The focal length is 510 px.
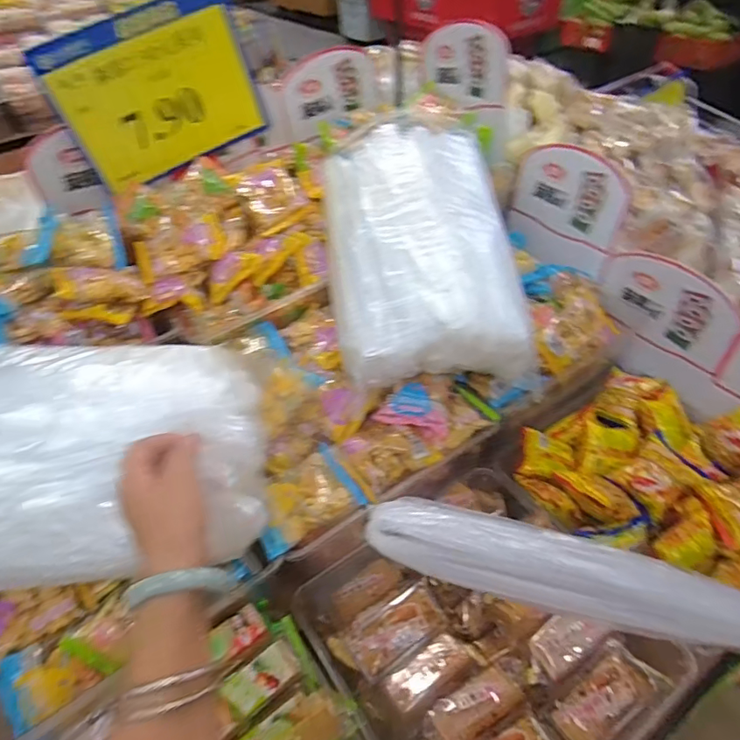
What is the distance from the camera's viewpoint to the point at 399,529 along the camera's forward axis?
0.351 metres

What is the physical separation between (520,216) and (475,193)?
303mm

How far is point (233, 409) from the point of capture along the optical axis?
1.524 ft

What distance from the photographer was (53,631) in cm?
47.4

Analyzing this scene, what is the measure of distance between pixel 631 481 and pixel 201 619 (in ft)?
1.753

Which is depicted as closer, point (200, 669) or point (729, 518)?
point (200, 669)

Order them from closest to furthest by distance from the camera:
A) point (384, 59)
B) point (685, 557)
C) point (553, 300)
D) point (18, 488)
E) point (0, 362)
point (18, 488)
point (0, 362)
point (685, 557)
point (553, 300)
point (384, 59)

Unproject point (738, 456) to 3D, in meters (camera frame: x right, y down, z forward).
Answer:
(0.480, 0.112, 0.662)

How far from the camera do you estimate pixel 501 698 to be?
1.565ft

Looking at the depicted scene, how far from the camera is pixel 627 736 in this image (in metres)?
0.463

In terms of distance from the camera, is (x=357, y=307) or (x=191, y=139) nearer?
(x=357, y=307)

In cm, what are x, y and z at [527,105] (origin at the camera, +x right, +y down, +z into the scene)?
(30.2, -50.9, 97.8)

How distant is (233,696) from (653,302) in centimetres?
70.9

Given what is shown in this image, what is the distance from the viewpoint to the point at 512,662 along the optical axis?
1.663 feet

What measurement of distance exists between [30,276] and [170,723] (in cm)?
56.8

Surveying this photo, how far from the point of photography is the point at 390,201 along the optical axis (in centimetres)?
60.2

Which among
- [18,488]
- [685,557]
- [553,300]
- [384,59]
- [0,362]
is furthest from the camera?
[384,59]

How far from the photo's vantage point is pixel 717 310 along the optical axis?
66.3 cm

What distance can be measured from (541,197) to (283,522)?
2.174 feet

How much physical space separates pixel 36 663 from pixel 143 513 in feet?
0.843

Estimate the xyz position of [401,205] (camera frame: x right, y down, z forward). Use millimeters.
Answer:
(37, -192, 595)

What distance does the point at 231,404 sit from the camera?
465mm
